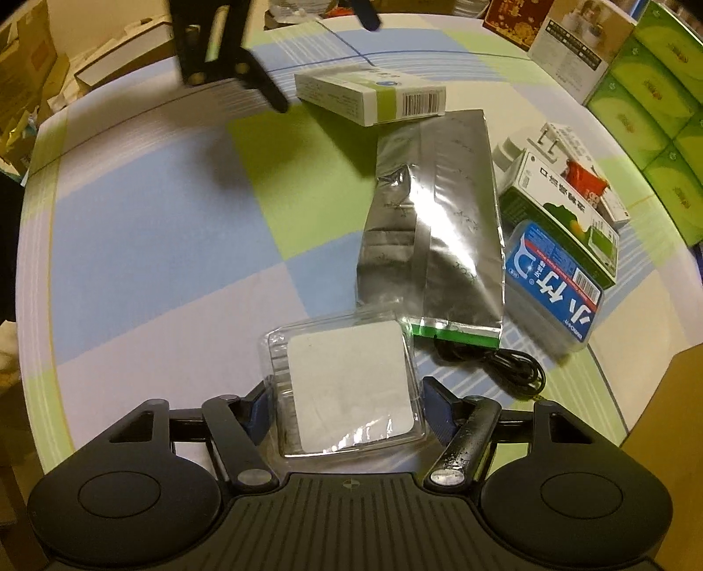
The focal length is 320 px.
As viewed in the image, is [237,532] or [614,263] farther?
[614,263]

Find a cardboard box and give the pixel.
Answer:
[668, 395]

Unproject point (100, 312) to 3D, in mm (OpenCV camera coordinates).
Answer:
(-154, 5, 162)

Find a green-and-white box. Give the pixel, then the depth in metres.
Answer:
[567, 207], 0.188 metres

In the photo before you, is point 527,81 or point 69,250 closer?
point 69,250

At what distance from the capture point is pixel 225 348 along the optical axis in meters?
0.166

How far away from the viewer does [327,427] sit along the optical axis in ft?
0.379

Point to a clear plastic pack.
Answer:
[347,387]

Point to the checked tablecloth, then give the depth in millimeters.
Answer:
(154,246), 181 millimeters

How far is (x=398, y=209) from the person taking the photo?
0.545 feet

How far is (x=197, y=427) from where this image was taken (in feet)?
0.256

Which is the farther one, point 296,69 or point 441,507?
point 296,69

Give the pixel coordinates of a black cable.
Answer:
[497, 360]

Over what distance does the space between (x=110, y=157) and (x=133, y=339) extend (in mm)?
169

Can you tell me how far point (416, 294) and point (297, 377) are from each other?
0.244ft

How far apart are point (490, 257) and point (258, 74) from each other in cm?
16.7

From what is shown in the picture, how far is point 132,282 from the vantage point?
17.1cm

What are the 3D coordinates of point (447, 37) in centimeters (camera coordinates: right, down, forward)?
(13.9, -37.7, 33.7)

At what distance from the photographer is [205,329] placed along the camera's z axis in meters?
0.168

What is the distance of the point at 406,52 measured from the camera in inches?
11.87

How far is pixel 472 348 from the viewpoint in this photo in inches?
6.82

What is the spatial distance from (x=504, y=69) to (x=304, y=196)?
35.9 cm

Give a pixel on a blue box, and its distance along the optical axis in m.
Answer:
[554,281], 0.171 m
